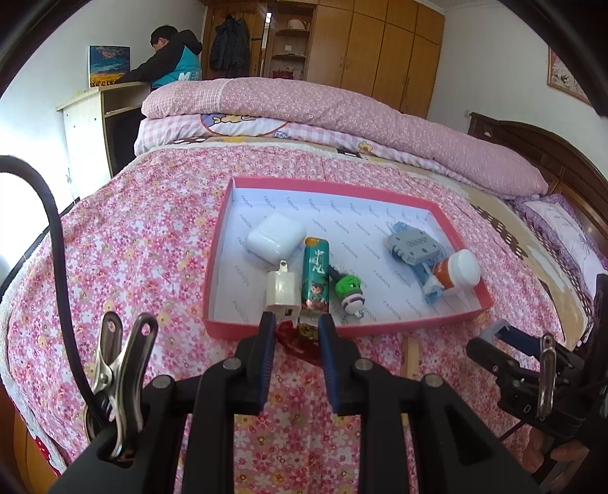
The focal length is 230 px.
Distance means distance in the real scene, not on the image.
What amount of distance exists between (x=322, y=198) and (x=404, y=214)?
0.402ft

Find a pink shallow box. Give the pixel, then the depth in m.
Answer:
(405, 322), 0.155 m

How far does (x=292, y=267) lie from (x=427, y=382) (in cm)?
15.6

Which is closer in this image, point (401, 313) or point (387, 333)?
point (387, 333)

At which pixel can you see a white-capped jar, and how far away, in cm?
[458,271], 18.6 cm

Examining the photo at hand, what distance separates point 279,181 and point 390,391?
238mm

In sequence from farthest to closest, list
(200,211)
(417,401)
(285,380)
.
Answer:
(200,211), (285,380), (417,401)

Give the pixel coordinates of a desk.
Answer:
(110, 102)

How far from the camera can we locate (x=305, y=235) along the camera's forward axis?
223 millimetres

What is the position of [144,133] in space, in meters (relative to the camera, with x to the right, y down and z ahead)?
(-0.511, -0.430, 0.586)

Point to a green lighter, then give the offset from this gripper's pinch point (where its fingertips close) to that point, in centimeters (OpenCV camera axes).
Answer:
(315,275), offset (1.9, -2.1, 6.5)

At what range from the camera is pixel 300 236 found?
216 millimetres

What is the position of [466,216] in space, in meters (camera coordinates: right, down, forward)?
(0.395, -0.100, 0.420)

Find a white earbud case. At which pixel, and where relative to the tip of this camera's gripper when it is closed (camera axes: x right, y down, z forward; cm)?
[276, 239], offset (-1.5, -5.2, 7.1)

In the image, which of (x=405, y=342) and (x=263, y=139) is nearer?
(x=405, y=342)

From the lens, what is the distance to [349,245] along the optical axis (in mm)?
240

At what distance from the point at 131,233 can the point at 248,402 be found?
0.718 ft

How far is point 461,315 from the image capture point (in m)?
0.170

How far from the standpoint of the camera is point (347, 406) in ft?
0.213

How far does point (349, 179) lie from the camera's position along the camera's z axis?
1.388ft

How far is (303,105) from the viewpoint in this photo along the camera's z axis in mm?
590

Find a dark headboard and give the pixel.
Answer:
(551,159)

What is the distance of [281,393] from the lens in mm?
142
